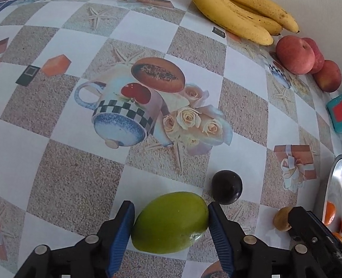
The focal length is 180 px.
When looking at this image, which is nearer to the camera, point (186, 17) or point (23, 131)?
point (23, 131)

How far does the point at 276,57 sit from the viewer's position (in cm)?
25.7

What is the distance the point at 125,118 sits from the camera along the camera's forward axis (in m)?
0.142

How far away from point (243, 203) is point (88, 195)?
0.132 m

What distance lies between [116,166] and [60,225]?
0.063m

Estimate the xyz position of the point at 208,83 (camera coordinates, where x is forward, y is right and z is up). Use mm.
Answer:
(177, 38, 57)

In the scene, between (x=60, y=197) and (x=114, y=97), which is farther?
(x=114, y=97)

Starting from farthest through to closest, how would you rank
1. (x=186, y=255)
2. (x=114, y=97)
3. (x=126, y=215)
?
(x=114, y=97), (x=186, y=255), (x=126, y=215)

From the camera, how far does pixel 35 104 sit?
0.404 feet

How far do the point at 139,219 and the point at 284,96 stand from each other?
0.797ft

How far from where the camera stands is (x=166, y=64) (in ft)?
0.560

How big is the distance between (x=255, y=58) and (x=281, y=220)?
213mm

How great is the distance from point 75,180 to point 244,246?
117 millimetres

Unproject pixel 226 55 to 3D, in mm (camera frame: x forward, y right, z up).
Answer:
(201, 70, 107)

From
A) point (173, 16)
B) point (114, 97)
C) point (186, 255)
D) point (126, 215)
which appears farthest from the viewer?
point (173, 16)

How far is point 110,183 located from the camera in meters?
0.123

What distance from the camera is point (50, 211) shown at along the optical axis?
10.2cm

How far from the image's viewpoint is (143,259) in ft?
0.359

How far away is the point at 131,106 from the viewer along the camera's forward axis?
0.480ft

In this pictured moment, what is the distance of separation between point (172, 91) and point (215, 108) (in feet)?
0.147

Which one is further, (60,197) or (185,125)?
(185,125)

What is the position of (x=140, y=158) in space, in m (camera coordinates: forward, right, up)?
(0.136, -0.023, -0.015)

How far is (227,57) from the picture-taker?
0.200 meters
